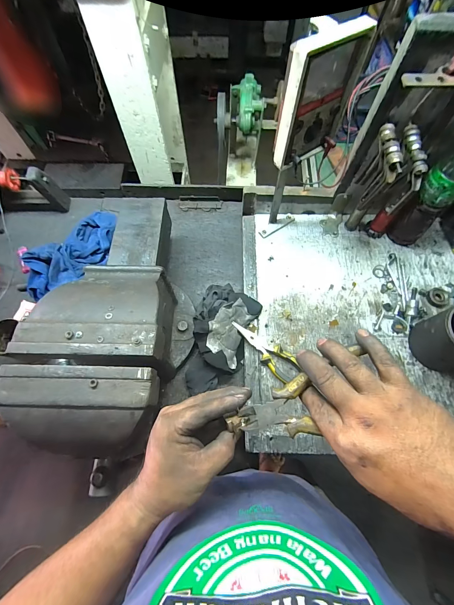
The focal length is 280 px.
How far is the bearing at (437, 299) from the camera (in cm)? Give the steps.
Opposite edges: (426, 298), (449, 298)
Real size ≈ 5.5 cm
Apparent size = 449 − 426 = 23 px
Distance from the camera = focal length × real size ÷ apparent size = 280 × 5.5 ÷ 23 = 67.0 cm
